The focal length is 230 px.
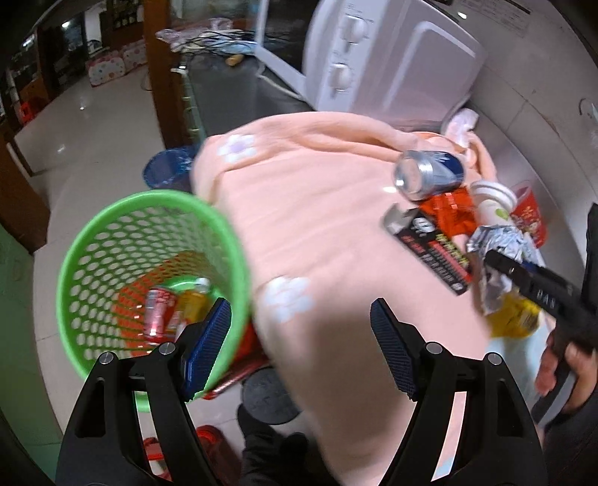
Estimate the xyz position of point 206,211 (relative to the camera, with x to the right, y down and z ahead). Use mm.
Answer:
(-112, -35, 255)

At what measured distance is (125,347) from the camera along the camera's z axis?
263 mm

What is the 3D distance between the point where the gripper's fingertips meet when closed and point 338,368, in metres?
0.084

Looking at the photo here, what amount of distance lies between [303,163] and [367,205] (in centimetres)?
9.2

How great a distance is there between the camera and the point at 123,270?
0.985 ft

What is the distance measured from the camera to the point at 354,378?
164mm

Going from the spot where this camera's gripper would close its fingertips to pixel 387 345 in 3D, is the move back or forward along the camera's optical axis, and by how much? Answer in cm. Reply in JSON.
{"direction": "back", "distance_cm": 4.1}

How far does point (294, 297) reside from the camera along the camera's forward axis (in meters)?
0.193

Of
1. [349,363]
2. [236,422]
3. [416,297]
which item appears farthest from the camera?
[236,422]

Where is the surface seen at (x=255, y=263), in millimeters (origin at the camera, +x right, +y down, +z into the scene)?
(-42, 20, 207)

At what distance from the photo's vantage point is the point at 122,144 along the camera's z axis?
1236 mm

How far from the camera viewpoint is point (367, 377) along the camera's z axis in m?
0.165

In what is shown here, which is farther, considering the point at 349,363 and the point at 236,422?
the point at 236,422

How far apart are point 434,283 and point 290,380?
0.591 ft

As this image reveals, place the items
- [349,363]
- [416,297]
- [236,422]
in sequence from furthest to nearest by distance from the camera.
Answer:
[236,422] → [416,297] → [349,363]

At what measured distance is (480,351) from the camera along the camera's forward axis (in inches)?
7.42

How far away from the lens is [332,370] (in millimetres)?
165

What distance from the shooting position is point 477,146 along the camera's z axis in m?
0.334

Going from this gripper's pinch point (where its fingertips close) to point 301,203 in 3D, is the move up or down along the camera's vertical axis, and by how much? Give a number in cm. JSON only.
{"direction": "up", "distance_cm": 7.4}

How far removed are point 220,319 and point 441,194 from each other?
272mm

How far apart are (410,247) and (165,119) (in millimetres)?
1084

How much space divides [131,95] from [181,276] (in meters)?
2.629

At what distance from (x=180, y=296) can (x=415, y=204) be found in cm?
41.5

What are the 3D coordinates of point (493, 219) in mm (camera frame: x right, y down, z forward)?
(263, -30, 232)

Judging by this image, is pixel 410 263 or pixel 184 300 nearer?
pixel 410 263

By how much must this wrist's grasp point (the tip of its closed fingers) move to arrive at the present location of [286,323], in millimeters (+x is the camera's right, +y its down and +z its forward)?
(-12, 34, 54)

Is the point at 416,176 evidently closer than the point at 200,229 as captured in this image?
Yes
